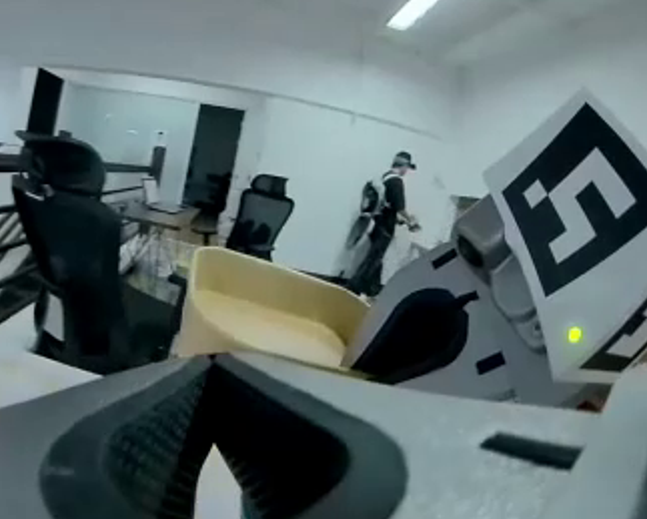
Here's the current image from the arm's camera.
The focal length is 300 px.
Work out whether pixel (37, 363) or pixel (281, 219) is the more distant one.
pixel (281, 219)

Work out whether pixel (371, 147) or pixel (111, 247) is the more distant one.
pixel (371, 147)

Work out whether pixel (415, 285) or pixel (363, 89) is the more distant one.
pixel (363, 89)

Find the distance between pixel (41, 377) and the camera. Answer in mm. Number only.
306

